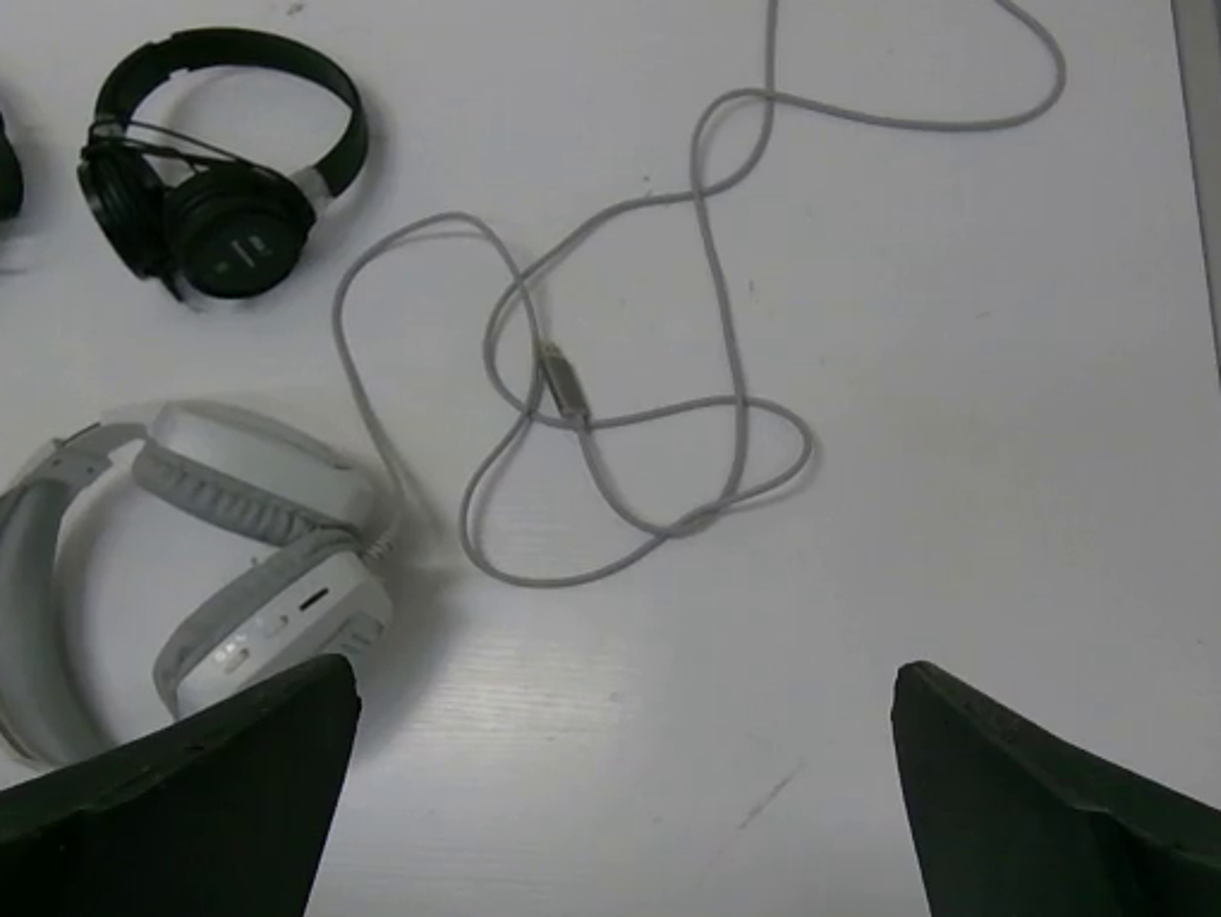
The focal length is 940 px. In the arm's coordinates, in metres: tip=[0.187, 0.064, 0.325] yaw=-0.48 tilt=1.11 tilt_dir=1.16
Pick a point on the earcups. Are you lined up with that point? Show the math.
Earcups: at (264, 580)
Spot straight below the gripper: (740, 754)
Gap right in the picture ~ -0.201 m
Gap up in the picture ~ 0.072 m
Picture right, in the arm's axes = (cos(yaw), sin(yaw)) = (cos(-0.48), sin(-0.48)) = (0.887, -0.462)
Picture up, in the arm's axes = (-sin(yaw), cos(yaw)) = (0.462, 0.887)
Move = gap right * picture right + gap up * picture up = -0.201 * (0.887, -0.462) + 0.072 * (0.462, 0.887) = (-0.145, 0.157) m
Goal = tip + move = (0.187, 0.064) + (-0.145, 0.157) = (0.042, 0.221) m
Length of the move = sqrt((-0.145)**2 + 0.157**2) = 0.214 m
Lined up (within 0.02 m)? 0.214 >= 0.02, so no
